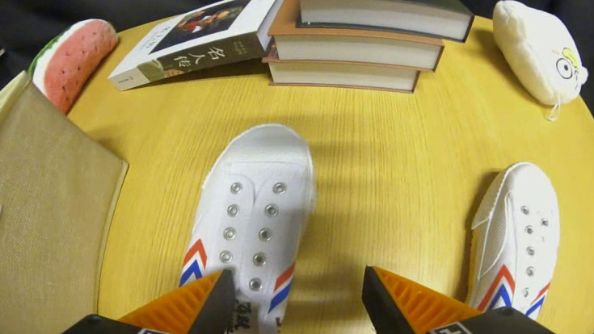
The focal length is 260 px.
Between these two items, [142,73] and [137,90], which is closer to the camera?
[142,73]

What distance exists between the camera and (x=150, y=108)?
0.33m

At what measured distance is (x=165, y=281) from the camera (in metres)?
0.20

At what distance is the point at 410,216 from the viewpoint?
0.21 m

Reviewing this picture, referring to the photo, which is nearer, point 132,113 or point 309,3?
point 309,3

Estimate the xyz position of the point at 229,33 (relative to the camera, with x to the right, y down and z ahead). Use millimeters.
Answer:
(-77, -173, 257)

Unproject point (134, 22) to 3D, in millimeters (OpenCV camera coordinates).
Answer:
(-466, -475, 542)

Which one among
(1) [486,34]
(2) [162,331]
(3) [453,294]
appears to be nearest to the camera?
(2) [162,331]

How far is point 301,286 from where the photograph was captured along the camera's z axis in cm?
18.8

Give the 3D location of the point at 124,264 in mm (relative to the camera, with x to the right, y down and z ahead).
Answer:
(-180, 116, 217)

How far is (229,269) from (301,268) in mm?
65

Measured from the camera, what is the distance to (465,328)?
2.41 inches

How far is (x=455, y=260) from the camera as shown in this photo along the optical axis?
17.8 cm

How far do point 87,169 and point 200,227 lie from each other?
153 millimetres

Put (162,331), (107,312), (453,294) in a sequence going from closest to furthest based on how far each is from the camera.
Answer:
1. (162,331)
2. (453,294)
3. (107,312)

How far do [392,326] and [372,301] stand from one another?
0.03 m

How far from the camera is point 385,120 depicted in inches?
10.27

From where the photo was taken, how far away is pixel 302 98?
291mm

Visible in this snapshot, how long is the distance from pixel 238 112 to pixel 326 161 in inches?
4.93

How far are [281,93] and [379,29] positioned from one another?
0.14 m

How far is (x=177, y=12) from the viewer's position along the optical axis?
540 mm

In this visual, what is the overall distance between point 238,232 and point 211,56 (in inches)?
9.35

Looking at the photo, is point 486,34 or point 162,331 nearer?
point 162,331
